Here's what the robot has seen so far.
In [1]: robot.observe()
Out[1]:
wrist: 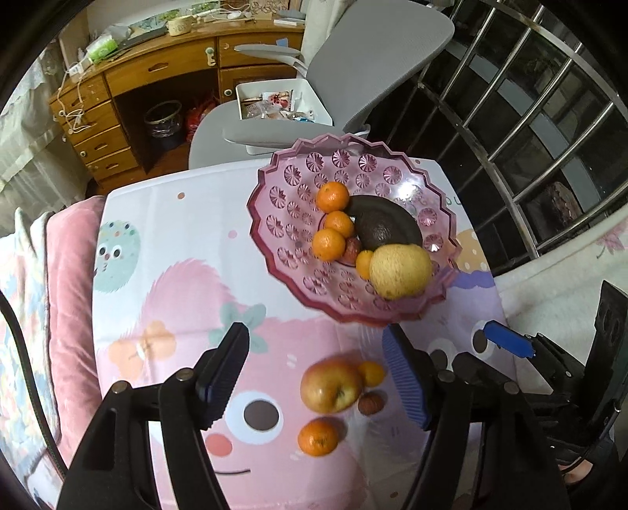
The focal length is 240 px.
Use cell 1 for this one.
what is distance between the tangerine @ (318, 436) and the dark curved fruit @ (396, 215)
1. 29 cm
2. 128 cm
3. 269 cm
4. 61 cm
1
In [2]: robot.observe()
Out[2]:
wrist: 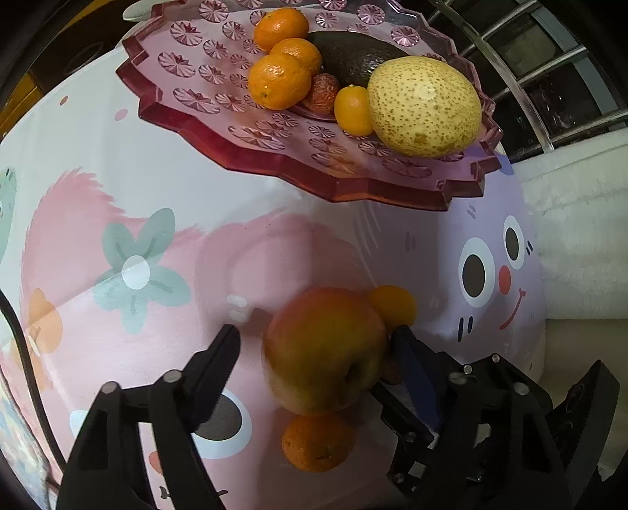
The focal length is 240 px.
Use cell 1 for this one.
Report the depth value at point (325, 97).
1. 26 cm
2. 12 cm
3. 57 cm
3
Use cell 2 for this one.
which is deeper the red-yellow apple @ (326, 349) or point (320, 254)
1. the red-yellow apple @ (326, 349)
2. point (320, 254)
2
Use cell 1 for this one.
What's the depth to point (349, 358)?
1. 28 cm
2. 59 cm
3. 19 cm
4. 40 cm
1
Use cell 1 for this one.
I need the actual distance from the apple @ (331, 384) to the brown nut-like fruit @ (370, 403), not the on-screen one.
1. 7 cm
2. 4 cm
1
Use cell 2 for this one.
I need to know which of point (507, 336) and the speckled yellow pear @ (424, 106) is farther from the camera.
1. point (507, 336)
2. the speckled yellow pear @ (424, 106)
1
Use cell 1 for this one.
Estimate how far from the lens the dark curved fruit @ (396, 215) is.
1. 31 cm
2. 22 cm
1
